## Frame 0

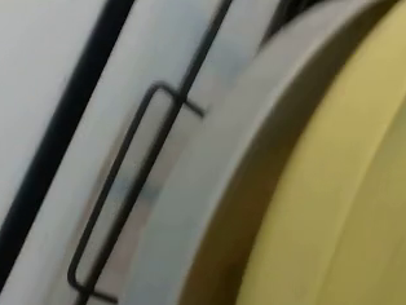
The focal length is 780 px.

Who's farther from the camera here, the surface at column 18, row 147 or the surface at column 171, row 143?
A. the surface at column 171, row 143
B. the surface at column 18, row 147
A
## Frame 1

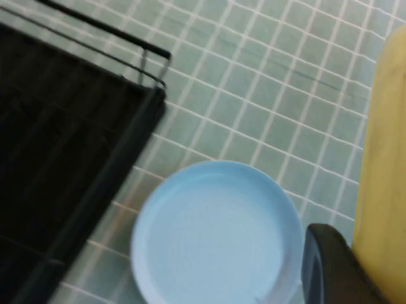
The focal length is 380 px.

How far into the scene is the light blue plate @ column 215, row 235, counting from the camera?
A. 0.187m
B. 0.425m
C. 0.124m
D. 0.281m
B
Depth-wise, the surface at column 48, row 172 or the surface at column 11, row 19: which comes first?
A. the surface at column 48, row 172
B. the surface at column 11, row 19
A
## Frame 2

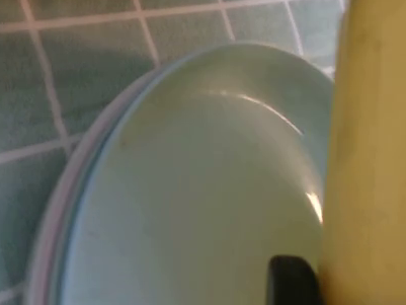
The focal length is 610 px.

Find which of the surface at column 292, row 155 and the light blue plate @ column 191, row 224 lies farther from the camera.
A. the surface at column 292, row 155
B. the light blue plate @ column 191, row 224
A
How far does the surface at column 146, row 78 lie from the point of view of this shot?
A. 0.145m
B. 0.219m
B
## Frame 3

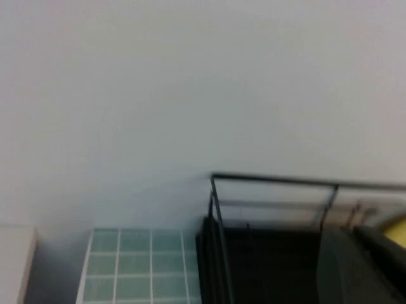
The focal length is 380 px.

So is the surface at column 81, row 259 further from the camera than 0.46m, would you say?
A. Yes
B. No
A
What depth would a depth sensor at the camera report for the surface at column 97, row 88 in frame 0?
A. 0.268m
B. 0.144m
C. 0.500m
A
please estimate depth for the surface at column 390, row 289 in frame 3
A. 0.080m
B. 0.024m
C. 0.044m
A
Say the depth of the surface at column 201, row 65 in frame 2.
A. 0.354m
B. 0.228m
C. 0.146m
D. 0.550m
B
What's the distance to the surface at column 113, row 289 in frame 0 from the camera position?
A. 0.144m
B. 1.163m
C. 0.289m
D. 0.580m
C
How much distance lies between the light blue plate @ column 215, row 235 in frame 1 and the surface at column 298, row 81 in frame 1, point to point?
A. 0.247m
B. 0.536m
A
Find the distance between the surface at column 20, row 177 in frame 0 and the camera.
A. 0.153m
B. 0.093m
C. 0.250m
C
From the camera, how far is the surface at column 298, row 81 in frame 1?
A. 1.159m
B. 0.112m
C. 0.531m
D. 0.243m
C
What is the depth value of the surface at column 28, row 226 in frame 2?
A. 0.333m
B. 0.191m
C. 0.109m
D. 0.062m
B
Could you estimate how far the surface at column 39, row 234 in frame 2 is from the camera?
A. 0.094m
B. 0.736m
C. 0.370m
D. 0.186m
D
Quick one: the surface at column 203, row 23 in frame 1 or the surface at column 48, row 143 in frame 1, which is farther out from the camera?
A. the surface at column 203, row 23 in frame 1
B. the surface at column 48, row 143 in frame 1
A
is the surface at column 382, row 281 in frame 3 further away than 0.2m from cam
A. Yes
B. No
B
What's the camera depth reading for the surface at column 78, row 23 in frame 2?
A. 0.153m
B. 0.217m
B
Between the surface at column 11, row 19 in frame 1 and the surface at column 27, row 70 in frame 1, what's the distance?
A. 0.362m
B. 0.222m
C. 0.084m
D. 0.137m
C
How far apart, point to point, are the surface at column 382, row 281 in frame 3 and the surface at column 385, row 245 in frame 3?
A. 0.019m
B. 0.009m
A
